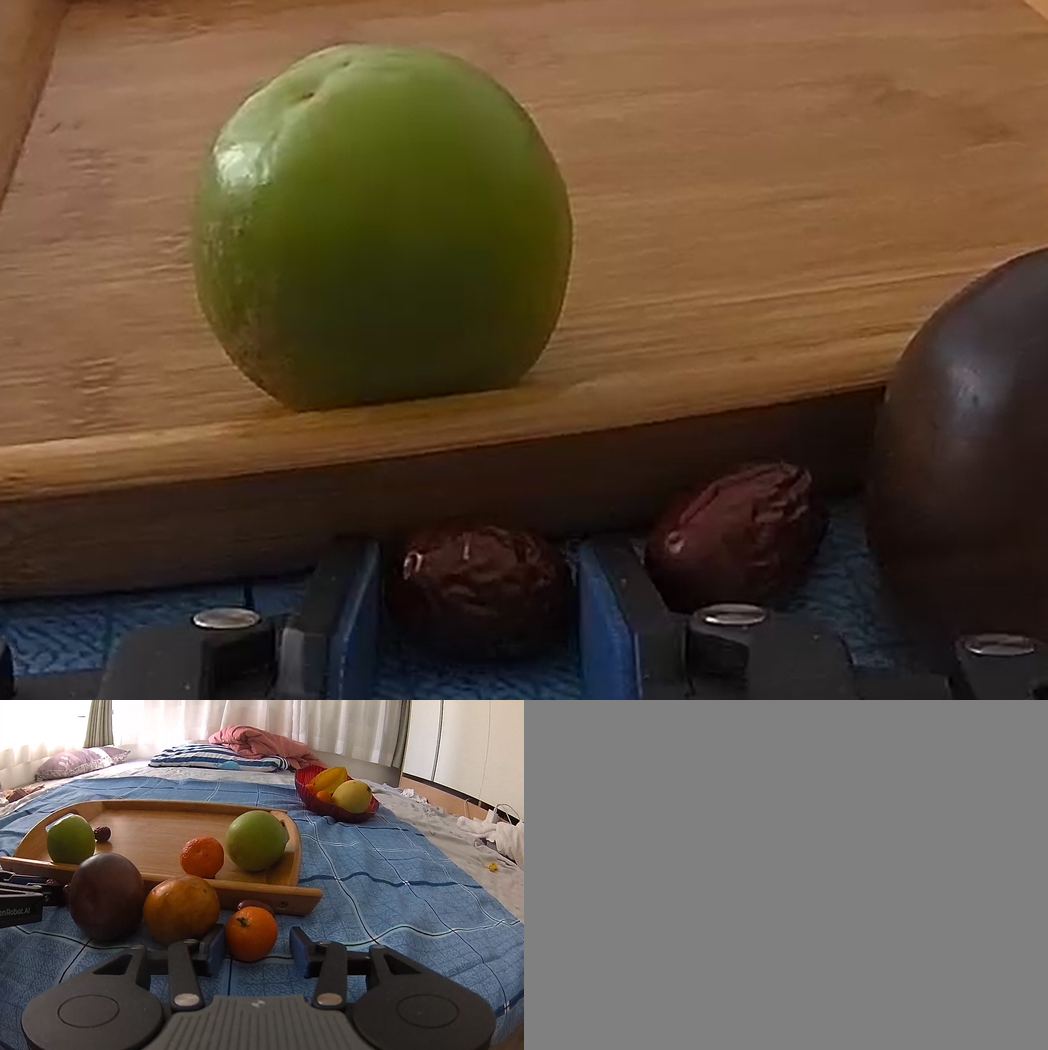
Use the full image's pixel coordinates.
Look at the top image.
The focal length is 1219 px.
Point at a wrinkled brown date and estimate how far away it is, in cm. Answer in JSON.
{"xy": [483, 590], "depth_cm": 15.6}
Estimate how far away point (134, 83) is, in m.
0.311
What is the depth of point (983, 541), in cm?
13.3
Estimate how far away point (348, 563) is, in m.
0.136
